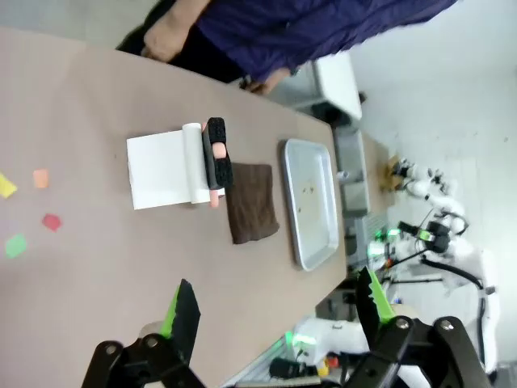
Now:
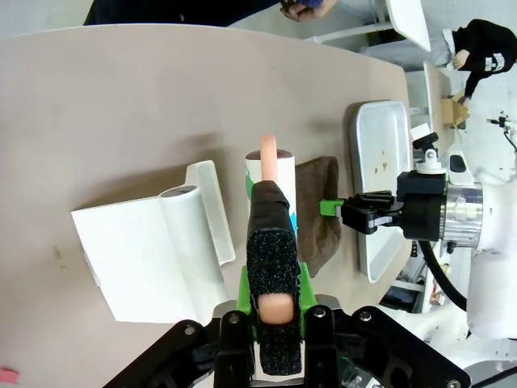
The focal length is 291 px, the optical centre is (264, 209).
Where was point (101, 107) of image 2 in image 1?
[148, 99]
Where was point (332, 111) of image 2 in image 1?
[268, 139]
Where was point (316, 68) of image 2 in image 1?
[257, 111]
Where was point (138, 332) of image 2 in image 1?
[145, 226]
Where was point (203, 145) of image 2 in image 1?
hidden
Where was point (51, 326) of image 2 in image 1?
[98, 198]
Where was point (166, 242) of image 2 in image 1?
[180, 153]
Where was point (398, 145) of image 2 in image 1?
[324, 178]
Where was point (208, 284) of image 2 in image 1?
[199, 168]
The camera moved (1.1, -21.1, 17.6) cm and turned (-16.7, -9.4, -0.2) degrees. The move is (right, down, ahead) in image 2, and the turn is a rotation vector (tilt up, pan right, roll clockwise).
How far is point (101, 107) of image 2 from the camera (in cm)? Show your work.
In image 1: (148, 99)
Lens distortion: too large to triangulate
Depth by eye: about 19.7 cm
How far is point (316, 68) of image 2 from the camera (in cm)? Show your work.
In image 1: (257, 111)
Lens distortion: too large to triangulate
Depth by eye: about 40.1 cm
